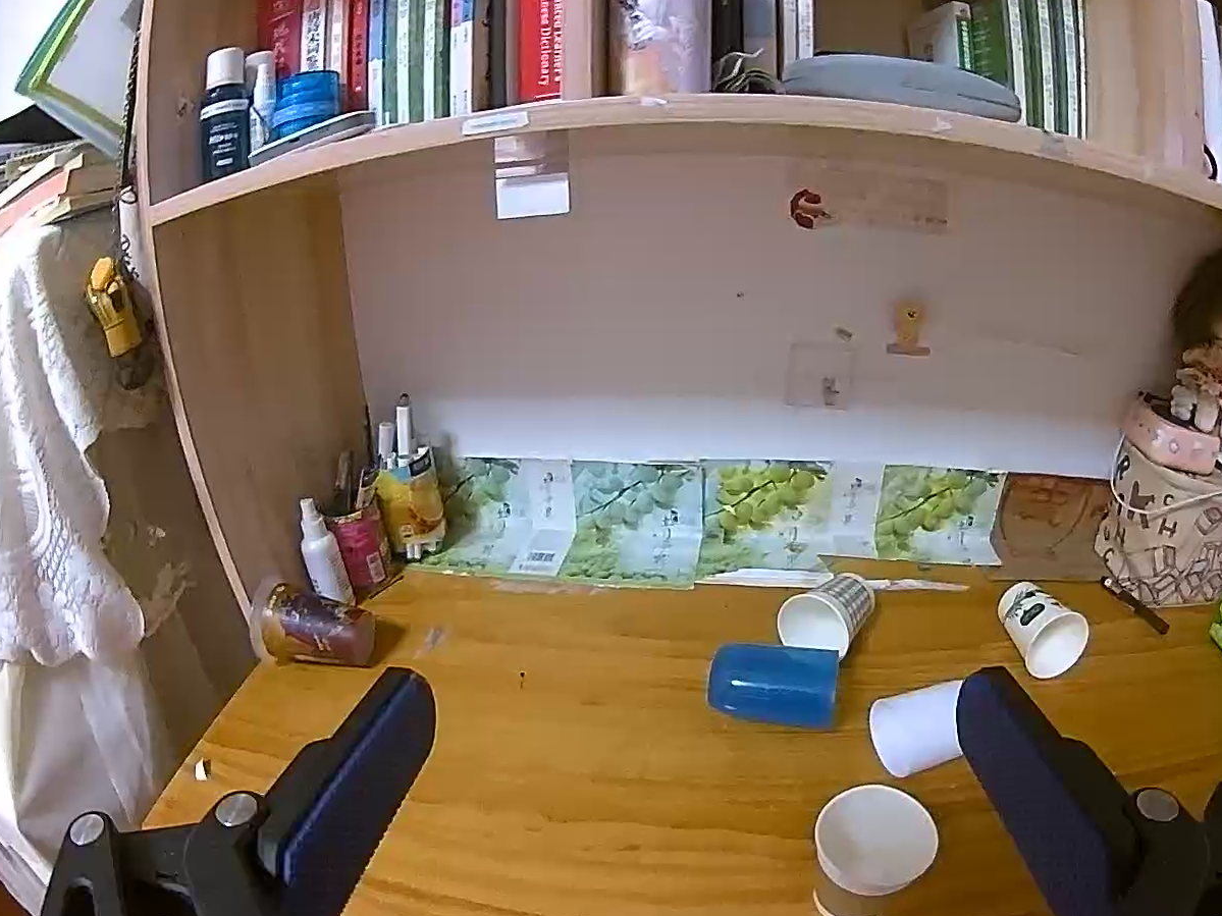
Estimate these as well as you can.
To drag the panda-print cup at pixel (1047,632) toward the centre of the photo, which way should it be pulled, right or left?
A: right
B: left
B
Which way, left or right, would the blue plastic cup at pixel (758,683) travel in the picture if someone kicked it straight away from the panda-print cup at pixel (1047,632)?
A: right
B: left
B
